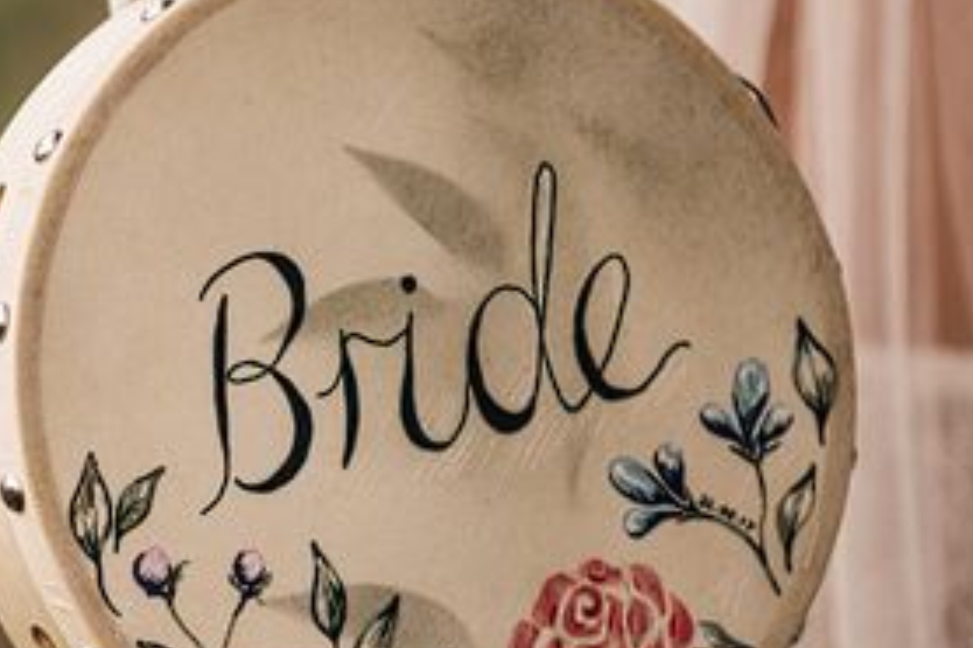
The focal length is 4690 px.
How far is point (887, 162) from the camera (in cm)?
134.2
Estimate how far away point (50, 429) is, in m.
1.01
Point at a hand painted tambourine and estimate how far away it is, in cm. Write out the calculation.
Position in the image: (393, 390)
Edges: (1, 152), (792, 635)
Span in the image = √((792 − 1)² + (635 − 152)²) = 927 px
Actual span ≈ 20.4 cm
Depth = focal length × actual span / span in the image = 4690 × 20.4 / 927 = 103.2 cm
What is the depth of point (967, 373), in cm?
134.3
